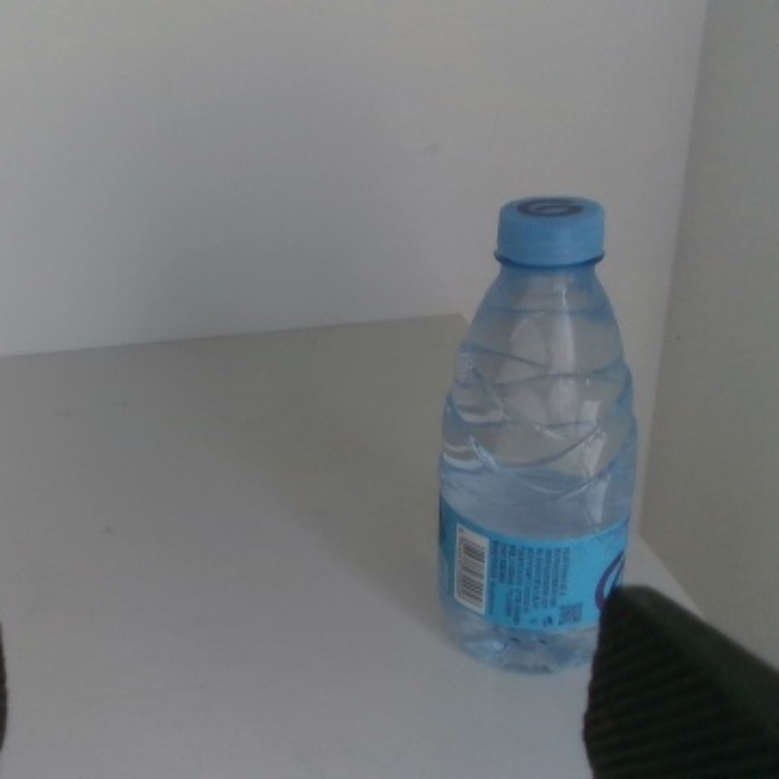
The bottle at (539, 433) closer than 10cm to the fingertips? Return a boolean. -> False
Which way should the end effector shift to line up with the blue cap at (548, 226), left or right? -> Right, I think.
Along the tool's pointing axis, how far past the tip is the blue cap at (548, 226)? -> Estimated 19.7cm.
